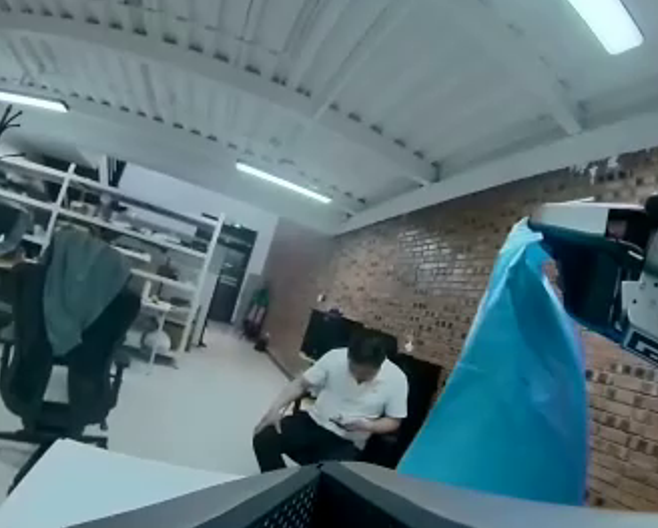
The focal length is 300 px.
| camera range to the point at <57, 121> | 3.13 m |
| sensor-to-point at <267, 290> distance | 5.47 m |
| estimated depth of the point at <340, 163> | 3.55 m |
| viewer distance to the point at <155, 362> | 3.04 m |
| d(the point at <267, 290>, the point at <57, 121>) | 4.31 m |
